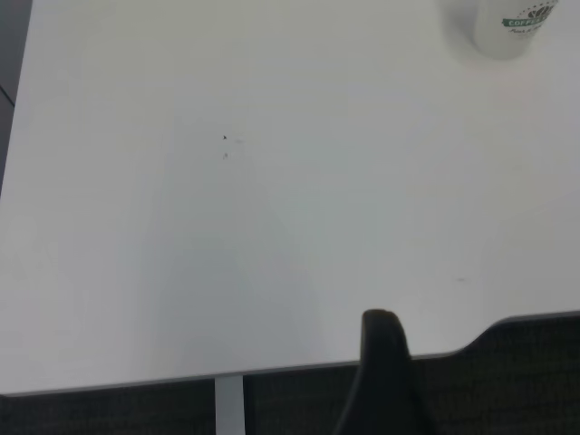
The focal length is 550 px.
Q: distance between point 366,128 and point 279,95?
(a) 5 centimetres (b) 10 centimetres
(b)

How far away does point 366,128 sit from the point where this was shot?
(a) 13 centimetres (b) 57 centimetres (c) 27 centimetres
(b)

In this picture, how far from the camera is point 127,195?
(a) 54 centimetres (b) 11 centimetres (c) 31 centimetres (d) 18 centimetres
(a)

